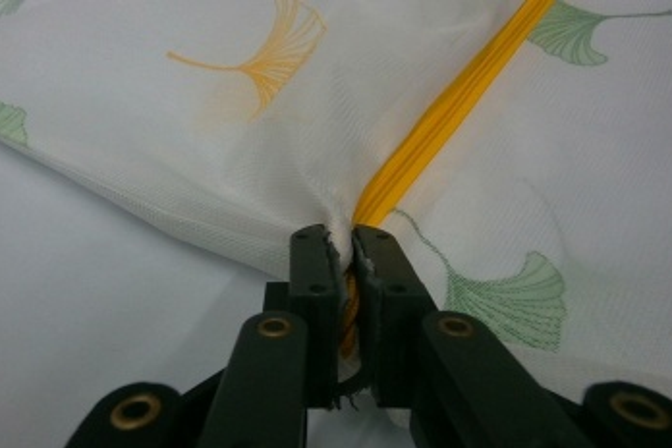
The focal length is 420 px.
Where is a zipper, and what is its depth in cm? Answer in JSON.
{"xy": [447, 107], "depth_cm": 15.5}
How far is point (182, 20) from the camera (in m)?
0.190
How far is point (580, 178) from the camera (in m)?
0.128
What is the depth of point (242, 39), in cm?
17.6
